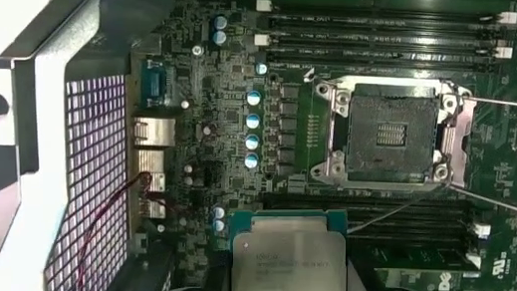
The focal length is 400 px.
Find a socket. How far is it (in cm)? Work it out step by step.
Pixel: (390, 133)
Edge pixels: (327, 131), (465, 136)
Apparent size = sqrt((465 - 327)**2 + (136 - 131)**2) = 138 px
Actual size ~ 8.8 cm
Depth = focal length * actual size / apparent size = 400 * 8.8 / 138 = 25.5 cm
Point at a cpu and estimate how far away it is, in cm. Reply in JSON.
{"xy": [288, 273], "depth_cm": 14.9}
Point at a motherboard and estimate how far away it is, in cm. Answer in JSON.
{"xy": [237, 69], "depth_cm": 25.7}
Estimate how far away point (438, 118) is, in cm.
26.0
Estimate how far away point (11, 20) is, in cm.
10.8
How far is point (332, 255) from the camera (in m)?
0.15
